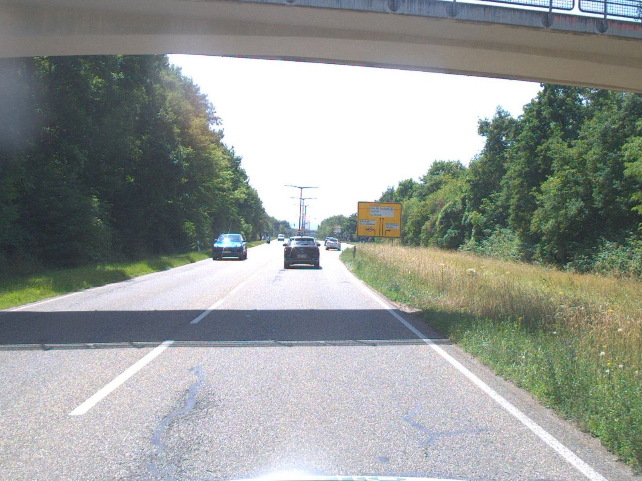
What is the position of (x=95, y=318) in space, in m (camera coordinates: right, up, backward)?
(-4.10, -1.36, -11.80)

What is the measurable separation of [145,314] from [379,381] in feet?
22.1

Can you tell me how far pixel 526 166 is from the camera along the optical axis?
4925 centimetres

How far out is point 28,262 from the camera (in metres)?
24.0

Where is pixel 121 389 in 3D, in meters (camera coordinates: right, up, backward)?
(-1.95, -1.39, -6.34)

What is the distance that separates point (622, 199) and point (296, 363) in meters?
32.0

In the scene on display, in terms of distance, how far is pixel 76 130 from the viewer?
30.2m

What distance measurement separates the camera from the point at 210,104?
56079 millimetres

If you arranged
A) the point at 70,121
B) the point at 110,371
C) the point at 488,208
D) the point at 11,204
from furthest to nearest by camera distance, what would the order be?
the point at 488,208 → the point at 70,121 → the point at 11,204 → the point at 110,371

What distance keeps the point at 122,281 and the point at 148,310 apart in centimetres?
896

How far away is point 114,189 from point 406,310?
2348 centimetres

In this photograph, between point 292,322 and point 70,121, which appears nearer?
point 292,322

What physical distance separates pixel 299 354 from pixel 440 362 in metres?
1.80

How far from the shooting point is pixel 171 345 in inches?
352

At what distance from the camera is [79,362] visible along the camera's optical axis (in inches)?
303

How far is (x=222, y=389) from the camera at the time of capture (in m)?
6.51

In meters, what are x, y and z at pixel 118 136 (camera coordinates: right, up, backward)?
(-9.95, 4.89, -31.86)

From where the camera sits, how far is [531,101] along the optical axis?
5068 cm

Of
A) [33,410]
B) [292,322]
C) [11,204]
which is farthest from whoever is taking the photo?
[11,204]

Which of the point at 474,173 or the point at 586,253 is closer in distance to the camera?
the point at 586,253

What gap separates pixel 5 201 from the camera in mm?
25459

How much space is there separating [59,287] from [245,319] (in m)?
7.72

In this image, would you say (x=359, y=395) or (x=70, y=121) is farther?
(x=70, y=121)
